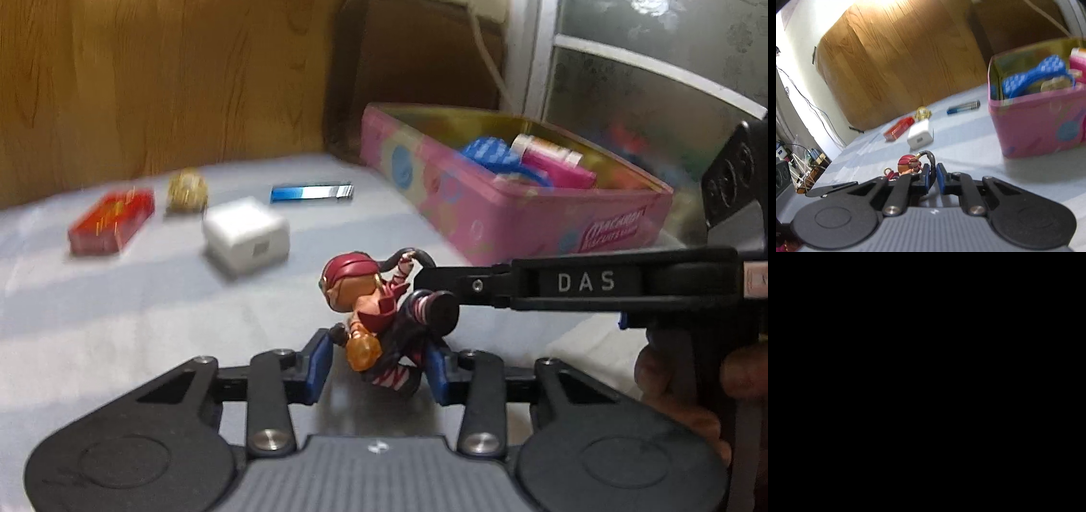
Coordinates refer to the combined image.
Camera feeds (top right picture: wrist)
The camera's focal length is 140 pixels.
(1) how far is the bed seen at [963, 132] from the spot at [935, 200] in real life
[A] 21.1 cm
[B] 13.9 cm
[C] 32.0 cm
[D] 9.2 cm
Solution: [B]
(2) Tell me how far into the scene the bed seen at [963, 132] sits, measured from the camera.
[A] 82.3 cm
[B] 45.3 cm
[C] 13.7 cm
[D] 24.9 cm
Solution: [D]
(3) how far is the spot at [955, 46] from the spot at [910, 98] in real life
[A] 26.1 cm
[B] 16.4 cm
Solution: [A]
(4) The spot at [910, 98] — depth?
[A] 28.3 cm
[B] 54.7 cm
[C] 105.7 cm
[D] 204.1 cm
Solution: [B]
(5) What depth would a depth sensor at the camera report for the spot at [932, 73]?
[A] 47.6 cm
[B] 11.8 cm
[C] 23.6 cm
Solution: [A]
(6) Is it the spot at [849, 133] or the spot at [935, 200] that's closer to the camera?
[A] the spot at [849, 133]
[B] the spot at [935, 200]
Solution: [B]
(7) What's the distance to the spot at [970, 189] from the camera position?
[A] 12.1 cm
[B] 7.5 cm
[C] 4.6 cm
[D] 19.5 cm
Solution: [B]
